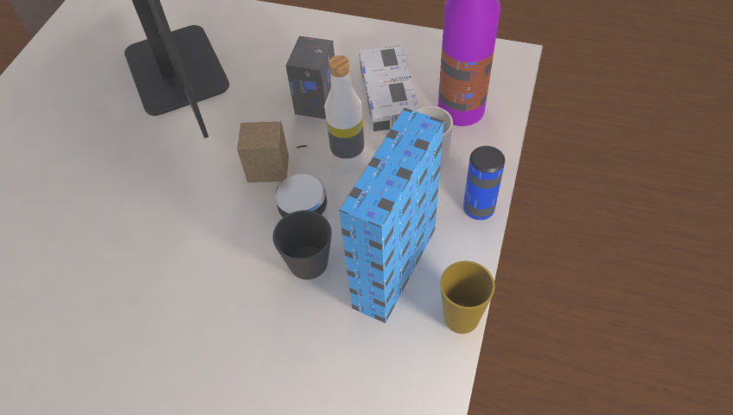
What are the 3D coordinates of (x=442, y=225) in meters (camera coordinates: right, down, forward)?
(0.126, 0.029, 1.074)

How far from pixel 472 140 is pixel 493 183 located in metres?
0.201

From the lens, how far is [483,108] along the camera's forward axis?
3.897 ft

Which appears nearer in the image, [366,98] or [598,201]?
[366,98]

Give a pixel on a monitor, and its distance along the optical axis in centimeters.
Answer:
(162,75), 127.9 centimeters

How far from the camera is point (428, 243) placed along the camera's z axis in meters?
1.055

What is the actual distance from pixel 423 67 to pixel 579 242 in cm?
79.2

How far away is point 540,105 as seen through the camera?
2101 millimetres

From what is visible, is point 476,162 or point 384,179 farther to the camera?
point 476,162

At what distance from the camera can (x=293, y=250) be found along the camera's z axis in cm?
104.5

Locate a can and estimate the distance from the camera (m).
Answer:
(301, 194), 1.078 m

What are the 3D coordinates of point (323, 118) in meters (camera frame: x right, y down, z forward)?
(-0.080, -0.166, 1.221)

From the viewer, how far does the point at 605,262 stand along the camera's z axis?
1761mm

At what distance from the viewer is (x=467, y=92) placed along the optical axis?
1.126 meters

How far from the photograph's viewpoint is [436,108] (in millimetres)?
1103

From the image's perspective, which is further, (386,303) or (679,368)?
(679,368)

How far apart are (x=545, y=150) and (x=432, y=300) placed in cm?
114.1

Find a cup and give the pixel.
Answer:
[303,242]

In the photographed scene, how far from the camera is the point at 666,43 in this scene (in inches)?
88.34

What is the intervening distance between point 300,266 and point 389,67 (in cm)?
46.5
